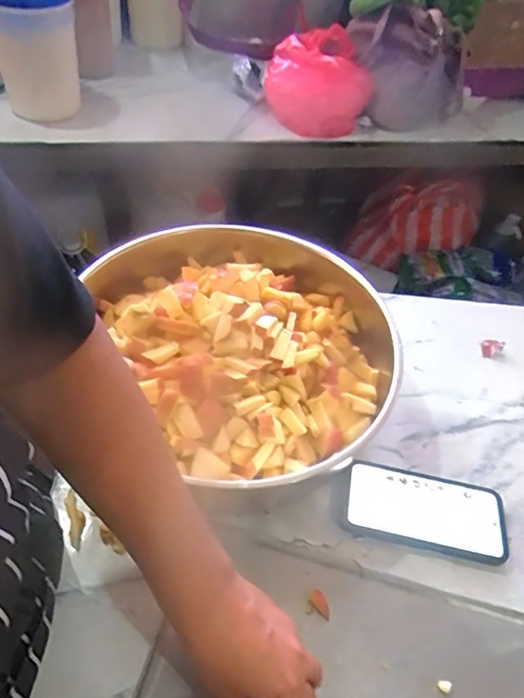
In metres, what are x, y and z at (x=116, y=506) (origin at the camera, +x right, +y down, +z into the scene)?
(-0.098, 0.105, 0.345)

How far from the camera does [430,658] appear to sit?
448 mm

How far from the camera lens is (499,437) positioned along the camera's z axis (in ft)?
2.035

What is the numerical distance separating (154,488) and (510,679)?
1.163 ft

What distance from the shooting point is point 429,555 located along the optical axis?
1.661 feet

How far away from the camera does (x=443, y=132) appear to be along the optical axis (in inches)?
49.31

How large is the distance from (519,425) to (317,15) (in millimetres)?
1149

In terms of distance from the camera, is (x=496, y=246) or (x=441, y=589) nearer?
(x=441, y=589)

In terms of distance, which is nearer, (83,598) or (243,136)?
(83,598)

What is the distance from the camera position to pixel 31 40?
3.106 feet

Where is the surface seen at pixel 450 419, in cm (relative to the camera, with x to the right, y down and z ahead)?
(23.4, 8.7, 63.7)

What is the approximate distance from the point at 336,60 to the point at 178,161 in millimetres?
483

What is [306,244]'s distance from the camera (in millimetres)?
669

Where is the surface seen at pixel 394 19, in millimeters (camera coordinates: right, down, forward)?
(301, -746, 1165)

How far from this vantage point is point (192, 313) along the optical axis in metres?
0.572

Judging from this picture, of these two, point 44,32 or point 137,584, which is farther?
point 44,32

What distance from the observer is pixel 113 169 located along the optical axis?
1.395 meters

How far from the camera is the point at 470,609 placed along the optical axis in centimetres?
47.8

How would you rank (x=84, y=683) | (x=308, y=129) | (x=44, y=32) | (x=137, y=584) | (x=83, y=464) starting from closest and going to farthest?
(x=83, y=464), (x=84, y=683), (x=137, y=584), (x=44, y=32), (x=308, y=129)

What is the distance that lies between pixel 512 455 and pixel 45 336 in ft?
1.756

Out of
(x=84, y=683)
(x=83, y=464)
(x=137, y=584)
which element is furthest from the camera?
(x=137, y=584)

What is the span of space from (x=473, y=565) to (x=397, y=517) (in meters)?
0.082

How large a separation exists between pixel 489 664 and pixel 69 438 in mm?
405
